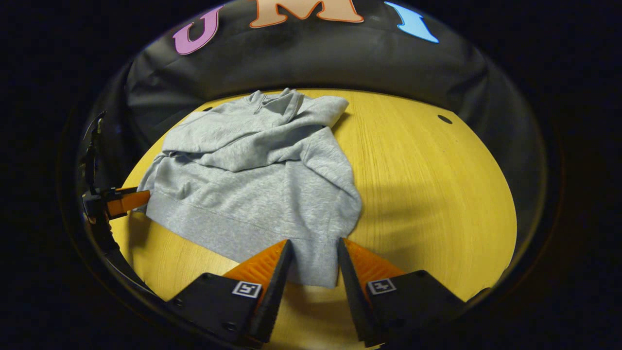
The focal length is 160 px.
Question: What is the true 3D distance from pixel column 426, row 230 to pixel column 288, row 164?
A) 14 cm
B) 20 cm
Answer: B) 20 cm

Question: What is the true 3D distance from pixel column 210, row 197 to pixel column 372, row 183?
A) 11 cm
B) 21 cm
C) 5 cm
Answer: B) 21 cm

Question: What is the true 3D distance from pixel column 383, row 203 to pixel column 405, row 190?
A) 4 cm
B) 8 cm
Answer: A) 4 cm

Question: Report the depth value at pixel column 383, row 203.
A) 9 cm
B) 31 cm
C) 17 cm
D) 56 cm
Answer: C) 17 cm

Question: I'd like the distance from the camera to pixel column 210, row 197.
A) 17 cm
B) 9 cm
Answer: A) 17 cm

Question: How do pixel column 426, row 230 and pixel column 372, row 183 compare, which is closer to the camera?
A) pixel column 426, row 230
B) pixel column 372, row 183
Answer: A) pixel column 426, row 230

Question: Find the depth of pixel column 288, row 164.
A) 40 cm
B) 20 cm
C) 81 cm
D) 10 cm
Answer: B) 20 cm

